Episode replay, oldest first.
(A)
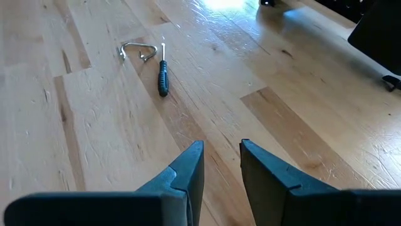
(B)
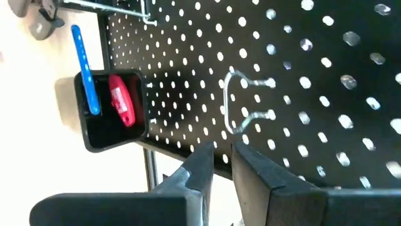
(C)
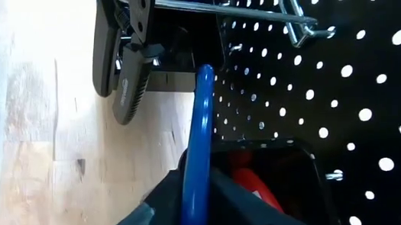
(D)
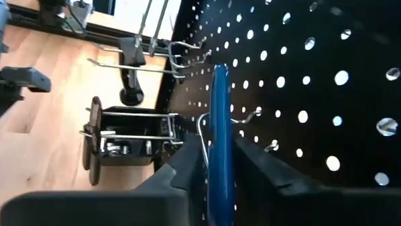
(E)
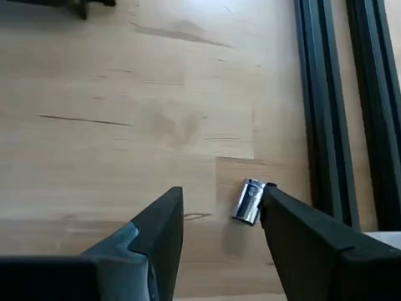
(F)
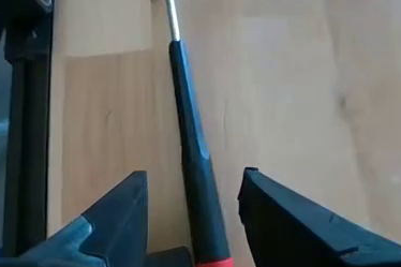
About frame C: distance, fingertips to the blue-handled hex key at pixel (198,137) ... 23 millimetres.
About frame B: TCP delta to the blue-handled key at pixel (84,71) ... 136 millimetres to the left, 23 millimetres up and 116 millimetres forward.
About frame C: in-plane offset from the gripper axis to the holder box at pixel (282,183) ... 55 millimetres to the right and 21 millimetres down.
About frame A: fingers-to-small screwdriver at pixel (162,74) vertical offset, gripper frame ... 16 millimetres up.
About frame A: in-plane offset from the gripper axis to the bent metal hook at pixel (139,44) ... 99 millimetres to the left and 48 millimetres up.
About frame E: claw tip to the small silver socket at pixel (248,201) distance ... 68 millimetres.
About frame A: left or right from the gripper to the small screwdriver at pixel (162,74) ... Left.
